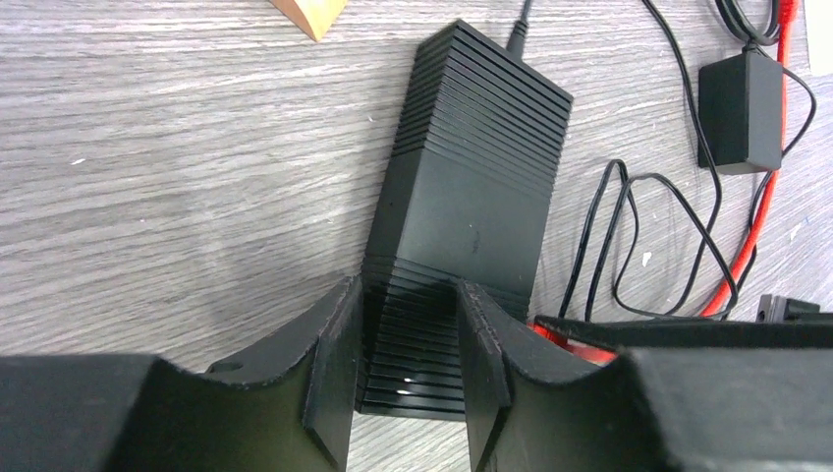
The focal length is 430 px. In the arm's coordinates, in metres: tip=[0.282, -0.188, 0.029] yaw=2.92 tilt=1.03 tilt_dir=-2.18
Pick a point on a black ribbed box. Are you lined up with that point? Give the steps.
Black ribbed box: pixel (470, 177)
Where the gripper would land if it went straight down: (409, 289)
Gap right in the image: about 0.019 m
Gap up in the image: about 0.040 m
Image right, in the arm's axes = (cos(yaw), sin(yaw)) = (cos(2.92), sin(2.92)) = (-0.976, 0.220)
Image up, in the arm's axes = (-sin(yaw), cos(yaw)) = (-0.220, -0.976)
Move = gap right * image right + gap up * image up = 0.019 * (-0.976, 0.220) + 0.040 * (-0.220, -0.976) = (-0.027, -0.035) m
Target = tip + move = (0.282, -0.188) + (-0.027, -0.035) = (0.255, -0.223) m
Distance to move = sqrt((-0.027)^2 + (-0.035)^2) = 0.044 m
Lined up (within 0.02 m)? 0.044 >= 0.02, so no
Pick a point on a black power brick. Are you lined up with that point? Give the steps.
Black power brick: pixel (742, 81)
Where the gripper would land if it went straight down: (409, 289)
Gap right in the image: about 0.235 m
Gap up in the image: about 0.122 m
Image right, in the arm's axes = (cos(yaw), sin(yaw)) = (cos(2.92), sin(2.92)) = (-0.976, 0.220)
Image up, in the arm's axes = (-sin(yaw), cos(yaw)) = (-0.220, -0.976)
Move = gap right * image right + gap up * image up = 0.235 * (-0.976, 0.220) + 0.122 * (-0.220, -0.976) = (-0.256, -0.067) m
Target = tip + move = (0.282, -0.188) + (-0.256, -0.067) = (0.026, -0.255) m
Distance to move = sqrt((-0.256)^2 + (-0.067)^2) = 0.265 m
Lined up (within 0.02 m)? 0.265 >= 0.02, so no
